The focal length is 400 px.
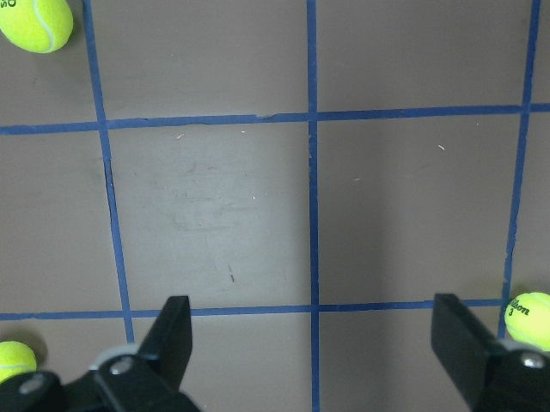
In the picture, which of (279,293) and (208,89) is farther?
(279,293)

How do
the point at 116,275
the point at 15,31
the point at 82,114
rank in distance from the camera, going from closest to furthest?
the point at 15,31 → the point at 82,114 → the point at 116,275

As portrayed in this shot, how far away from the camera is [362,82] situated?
0.444m

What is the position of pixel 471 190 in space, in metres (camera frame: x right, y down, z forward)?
(0.222, -0.017, 0.472)

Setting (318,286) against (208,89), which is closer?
(208,89)

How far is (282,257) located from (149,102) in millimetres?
236

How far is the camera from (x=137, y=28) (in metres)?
0.431

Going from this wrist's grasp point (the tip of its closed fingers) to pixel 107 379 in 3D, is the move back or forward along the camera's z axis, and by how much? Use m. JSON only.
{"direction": "back", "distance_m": 0.066}

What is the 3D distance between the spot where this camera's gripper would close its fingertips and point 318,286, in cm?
35.0

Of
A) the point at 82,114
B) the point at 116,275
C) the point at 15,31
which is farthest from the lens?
the point at 116,275

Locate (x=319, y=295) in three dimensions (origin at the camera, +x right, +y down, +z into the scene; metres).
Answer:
(0.046, 0.115, 0.505)

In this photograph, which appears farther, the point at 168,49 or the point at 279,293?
the point at 279,293

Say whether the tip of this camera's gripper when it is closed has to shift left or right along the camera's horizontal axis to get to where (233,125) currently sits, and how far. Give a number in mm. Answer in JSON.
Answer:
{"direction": "left", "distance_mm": 67}

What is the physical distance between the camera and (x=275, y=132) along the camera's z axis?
0.457 meters

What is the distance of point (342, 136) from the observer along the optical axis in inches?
18.02

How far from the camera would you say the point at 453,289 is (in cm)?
50.3

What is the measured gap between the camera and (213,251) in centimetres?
49.1

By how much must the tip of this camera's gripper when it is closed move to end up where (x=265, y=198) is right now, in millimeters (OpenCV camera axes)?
(-31, -45, 316)

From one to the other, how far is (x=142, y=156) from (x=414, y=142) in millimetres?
313

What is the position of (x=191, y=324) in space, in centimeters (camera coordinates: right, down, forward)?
(-3.3, 4.4, 14.6)

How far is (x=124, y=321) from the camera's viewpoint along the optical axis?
1.684ft

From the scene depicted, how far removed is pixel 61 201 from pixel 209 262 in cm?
18.9

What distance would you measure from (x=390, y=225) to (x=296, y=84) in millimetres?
198

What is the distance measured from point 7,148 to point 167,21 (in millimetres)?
236

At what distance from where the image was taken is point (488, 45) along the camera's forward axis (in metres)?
0.435

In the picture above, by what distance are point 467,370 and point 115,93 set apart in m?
0.443

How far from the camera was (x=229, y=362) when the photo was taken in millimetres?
527
